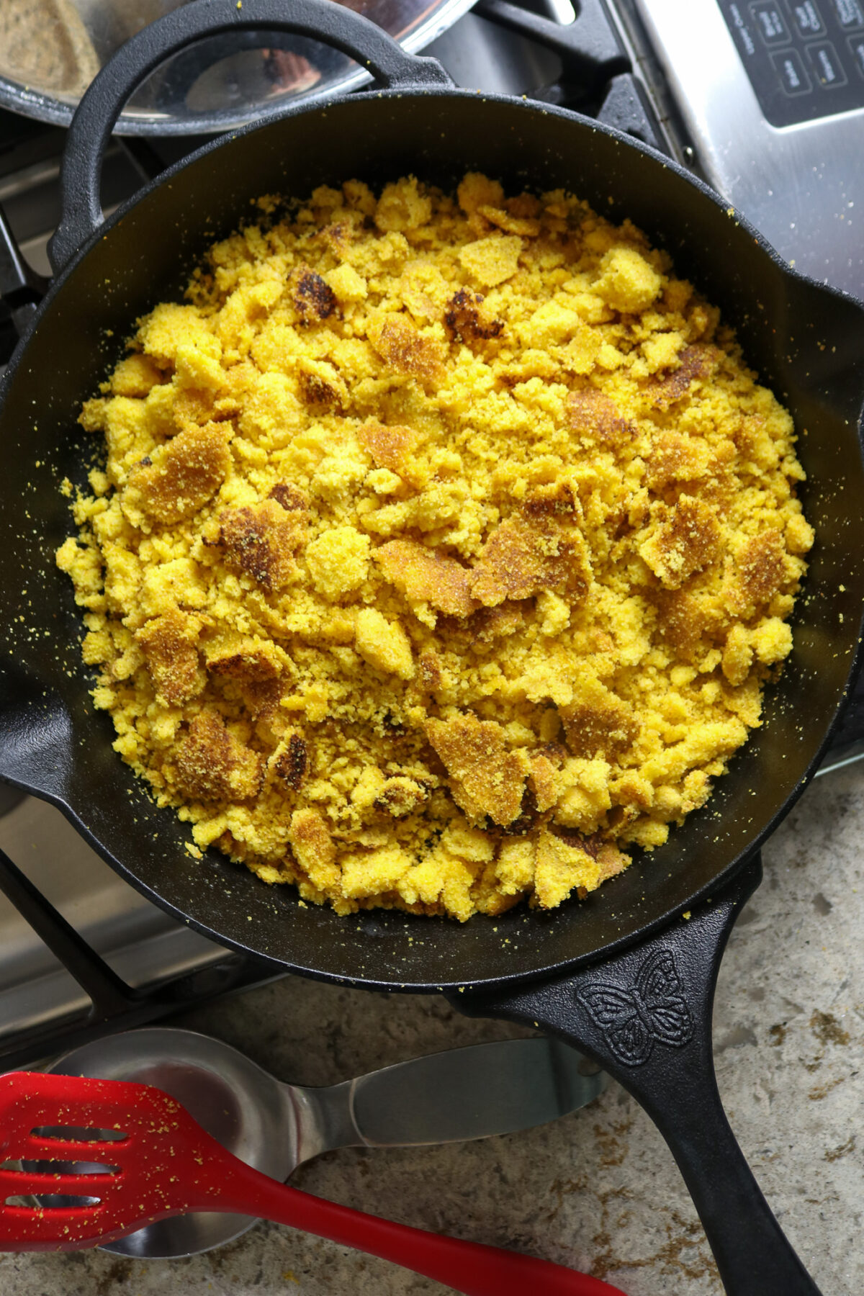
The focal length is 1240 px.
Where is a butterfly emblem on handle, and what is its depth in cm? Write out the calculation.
Position in the image: (641, 1010)
Edges: (603, 1032), (680, 988)
Apparent size = √((680 − 603)² + (1032 − 988)²) = 89 px
True size ≈ 3.0 cm
Depth = focal length × true size ÷ apparent size = 1240 × 3.0 ÷ 89 = 41.8 cm
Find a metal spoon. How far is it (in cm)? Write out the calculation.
Position in the image: (332, 1108)
Edges: (52, 1069), (604, 1085)
Apparent size = √((604 − 52)² + (1085 − 1069)²) = 552 px
True size ≈ 22.7 cm
Depth = focal length × true size ÷ apparent size = 1240 × 22.7 ÷ 552 = 51.0 cm
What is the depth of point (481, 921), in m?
0.45
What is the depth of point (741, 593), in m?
0.44
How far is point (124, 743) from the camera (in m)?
0.46
